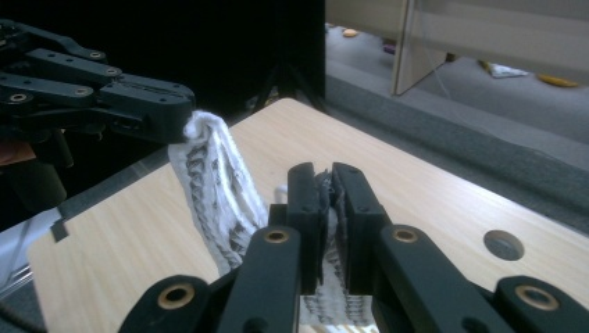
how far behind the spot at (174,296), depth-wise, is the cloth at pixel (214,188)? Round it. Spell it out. six centimetres
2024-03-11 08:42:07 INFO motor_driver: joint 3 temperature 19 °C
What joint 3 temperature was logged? 19 °C
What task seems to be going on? Two robot grippers handling a cloth
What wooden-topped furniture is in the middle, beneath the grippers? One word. Table
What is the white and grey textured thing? It looks like a piece of cloth, possibly a towel.
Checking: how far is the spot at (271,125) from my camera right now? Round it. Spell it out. sixty-seven centimetres
